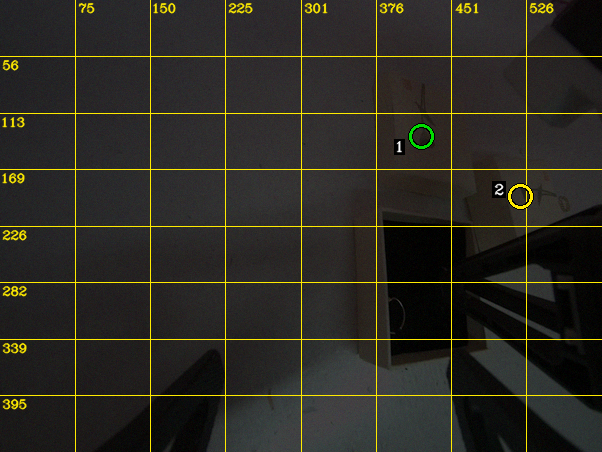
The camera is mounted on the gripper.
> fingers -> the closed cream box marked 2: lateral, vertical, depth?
In gripper coordinates, the offset from the fingertips to the closed cream box marked 2 is 0.161 m to the right, 0.008 m up and 0.142 m forward.
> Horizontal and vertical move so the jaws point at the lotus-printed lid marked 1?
In the plane perpendicular to the gripper's axis, the tool must move to align with the lotus-printed lid marked 1 by 0.070 m to the right and 0.054 m up.
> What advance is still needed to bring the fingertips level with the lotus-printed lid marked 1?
Depth-wise, along the approach, the lotus-printed lid marked 1 lies in front of the fingers by 0.147 m.
